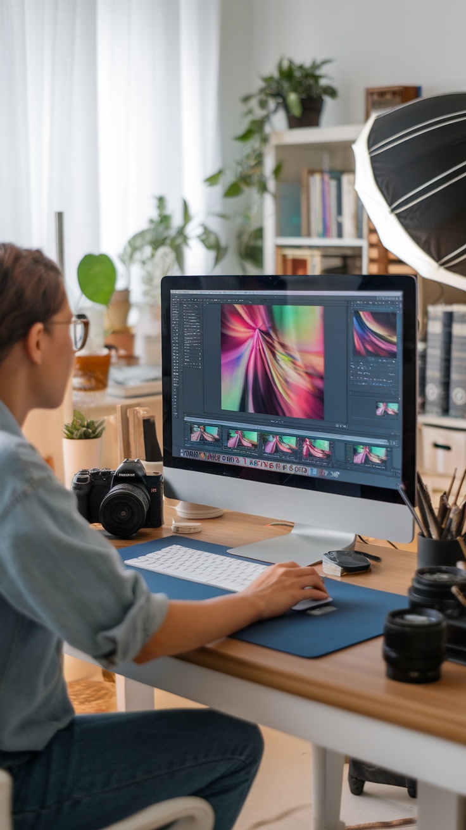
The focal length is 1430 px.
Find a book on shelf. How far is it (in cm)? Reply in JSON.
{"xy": [438, 359], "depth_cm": 449.4}
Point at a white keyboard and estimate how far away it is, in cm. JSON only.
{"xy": [207, 569], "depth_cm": 254.0}
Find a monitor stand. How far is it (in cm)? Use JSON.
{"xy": [298, 546], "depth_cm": 268.7}
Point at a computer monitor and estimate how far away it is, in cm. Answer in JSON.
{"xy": [294, 404], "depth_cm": 263.3}
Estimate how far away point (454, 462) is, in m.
4.56
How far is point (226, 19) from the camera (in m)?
5.29
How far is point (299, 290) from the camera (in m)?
2.60
